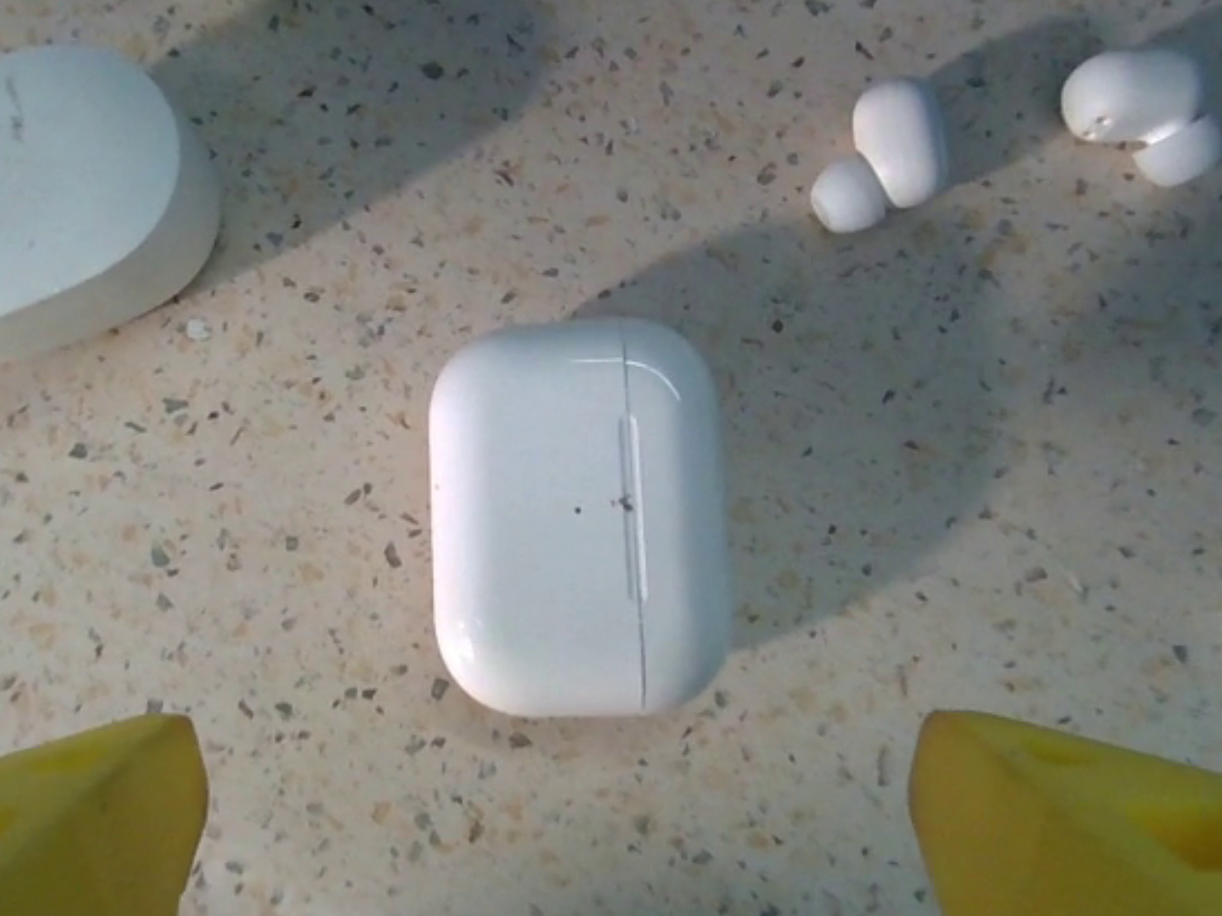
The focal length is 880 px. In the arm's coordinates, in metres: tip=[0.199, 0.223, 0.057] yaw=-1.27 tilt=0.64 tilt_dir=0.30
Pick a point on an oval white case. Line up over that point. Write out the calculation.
Oval white case: pixel (10, 199)
Going straight down, the gripper lands at: (555, 719)
Error right in the image ≈ -0.079 m
Error up in the image ≈ 0.074 m
Image right, in the arm's axes = (cos(yaw), sin(yaw)) = (cos(-1.27), sin(-1.27)) = (0.296, -0.955)
Image up, in the arm's axes = (-sin(yaw), cos(yaw)) = (0.955, 0.296)
Move = error right × image right + error up × image up = -0.079 × (0.296, -0.955) + 0.074 × (0.955, 0.296) = (0.047, 0.097) m
New position = tip + move = (0.199, 0.223) + (0.047, 0.097) = (0.246, 0.320) m
Length of the move = √(0.047² + 0.097²) = 0.108 m
Lined up to begin with (within 0.02 m)? 0.108 ≥ 0.02, so no
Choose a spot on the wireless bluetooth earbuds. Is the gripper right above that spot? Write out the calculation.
Wireless bluetooth earbuds: pixel (885, 150)
Going straight down, the gripper lands at: (555, 719)
Error right in the image ≈ 0.054 m
Error up in the image ≈ 0.088 m
Image right, in the arm's axes = (cos(yaw), sin(yaw)) = (cos(-1.27), sin(-1.27)) = (0.296, -0.955)
Image up, in the arm's axes = (-sin(yaw), cos(yaw)) = (0.955, 0.296)
Move = error right × image right + error up × image up = 0.054 × (0.296, -0.955) + 0.088 × (0.955, 0.296) = (0.100, -0.026) m
New position = tip + move = (0.199, 0.223) + (0.100, -0.026) = (0.299, 0.197) m
Length of the move = √(0.100² + (-0.026)²) = 0.103 m
Lined up (within 0.02 m)? 0.103 ≥ 0.02, so no
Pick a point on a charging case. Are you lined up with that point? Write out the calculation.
Charging case: pixel (581, 517)
Going straight down, the gripper lands at: (555, 719)
Error right in the image ≈ 0.004 m
Error up in the image ≈ 0.028 m
Image right, in the arm's axes = (cos(yaw), sin(yaw)) = (cos(-1.27), sin(-1.27)) = (0.296, -0.955)
Image up, in the arm's axes = (-sin(yaw), cos(yaw)) = (0.955, 0.296)
Move = error right × image right + error up × image up = 0.004 × (0.296, -0.955) + 0.028 × (0.955, 0.296) = (0.028, 0.004) m
New position = tip + move = (0.199, 0.223) + (0.028, 0.004) = (0.227, 0.227) m
Length of the move = √(0.028² + 0.004²) = 0.028 m
Lined up (within 0.02 m)? 0.028 ≥ 0.02, so no
